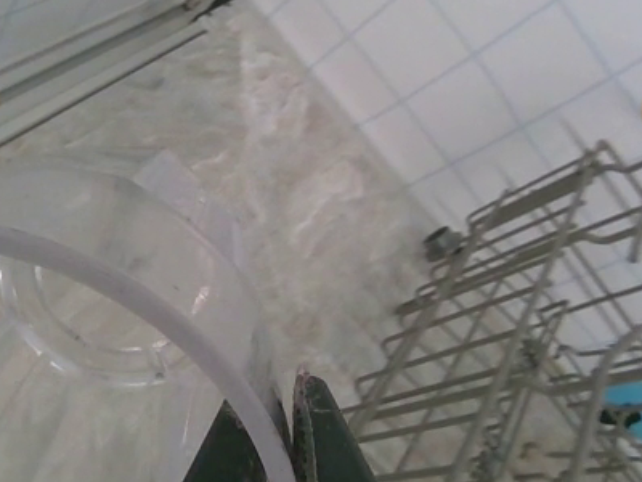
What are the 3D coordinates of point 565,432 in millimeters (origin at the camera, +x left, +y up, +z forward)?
(-215, -169, 586)

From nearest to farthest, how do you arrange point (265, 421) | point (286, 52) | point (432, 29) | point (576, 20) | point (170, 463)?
point (265, 421) → point (170, 463) → point (576, 20) → point (432, 29) → point (286, 52)

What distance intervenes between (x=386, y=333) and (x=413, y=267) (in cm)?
7.6

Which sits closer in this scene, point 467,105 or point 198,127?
point 198,127

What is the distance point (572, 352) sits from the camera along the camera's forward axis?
2.047 ft

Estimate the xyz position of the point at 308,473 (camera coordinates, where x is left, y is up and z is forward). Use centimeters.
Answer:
(0.1, -2.5, 7.1)

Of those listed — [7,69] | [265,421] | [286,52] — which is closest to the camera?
[265,421]

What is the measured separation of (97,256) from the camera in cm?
7.4

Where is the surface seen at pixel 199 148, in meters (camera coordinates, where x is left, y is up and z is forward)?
(0.085, 0.065, 0.435)

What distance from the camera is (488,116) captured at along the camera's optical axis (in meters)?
0.53

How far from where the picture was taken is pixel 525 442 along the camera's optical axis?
1.778ft

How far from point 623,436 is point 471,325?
22.4cm

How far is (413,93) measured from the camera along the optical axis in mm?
551

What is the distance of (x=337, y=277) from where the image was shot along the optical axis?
1.562 ft

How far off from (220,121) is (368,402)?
0.743ft

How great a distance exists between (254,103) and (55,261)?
43.2 centimetres

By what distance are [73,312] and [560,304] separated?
528 mm

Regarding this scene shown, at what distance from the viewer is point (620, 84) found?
47.5 cm

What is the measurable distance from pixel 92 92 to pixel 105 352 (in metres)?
0.30

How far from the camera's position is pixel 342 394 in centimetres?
43.5

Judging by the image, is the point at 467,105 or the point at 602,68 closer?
the point at 602,68

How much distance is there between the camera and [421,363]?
49.3cm

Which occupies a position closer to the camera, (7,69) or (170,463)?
(170,463)
